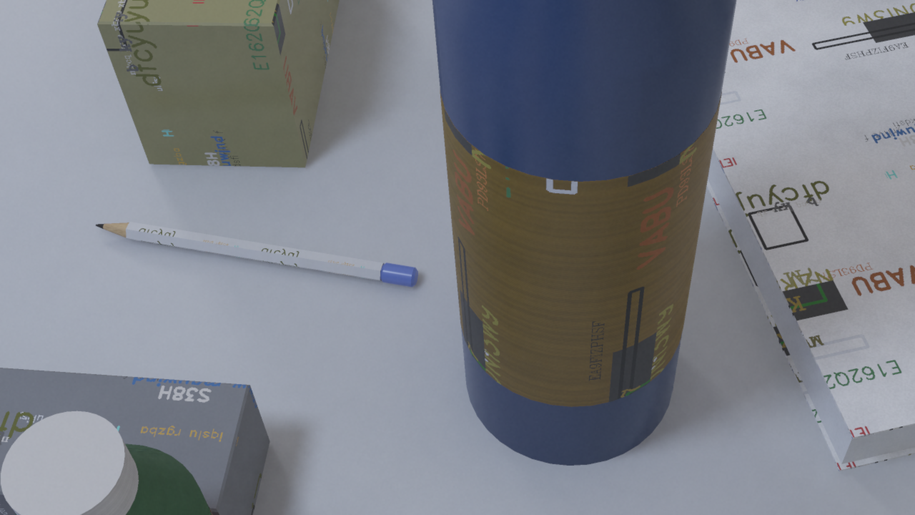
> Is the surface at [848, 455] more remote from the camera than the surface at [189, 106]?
No
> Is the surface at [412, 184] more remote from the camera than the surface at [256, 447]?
Yes
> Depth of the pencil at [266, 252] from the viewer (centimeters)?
48.4
